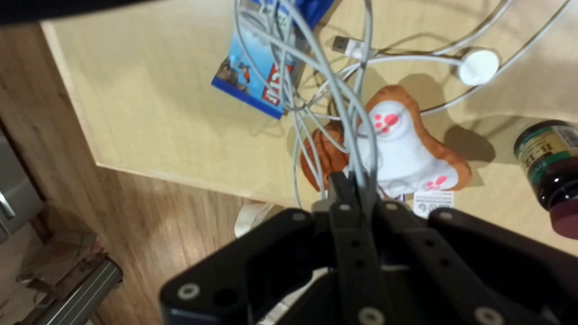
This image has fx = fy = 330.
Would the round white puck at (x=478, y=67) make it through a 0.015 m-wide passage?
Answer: No.
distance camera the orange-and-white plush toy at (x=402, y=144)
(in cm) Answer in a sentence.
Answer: Relative to the camera, the orange-and-white plush toy at (x=402, y=144) sits at a depth of 25.3 cm.
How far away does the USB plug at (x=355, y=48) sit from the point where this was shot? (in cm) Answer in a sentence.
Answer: In camera coordinates, the USB plug at (x=355, y=48) has a depth of 27.5 cm.
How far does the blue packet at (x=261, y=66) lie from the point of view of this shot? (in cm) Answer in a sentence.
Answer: Seen from the camera, the blue packet at (x=261, y=66) lies at a depth of 28.7 cm.
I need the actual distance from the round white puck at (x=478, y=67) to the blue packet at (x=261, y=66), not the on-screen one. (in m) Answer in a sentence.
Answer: The estimated distance from the blue packet at (x=261, y=66) to the round white puck at (x=478, y=67) is 0.174 m.
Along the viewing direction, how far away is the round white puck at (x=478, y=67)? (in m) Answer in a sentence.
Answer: The estimated depth of the round white puck at (x=478, y=67) from the camera is 0.257 m.
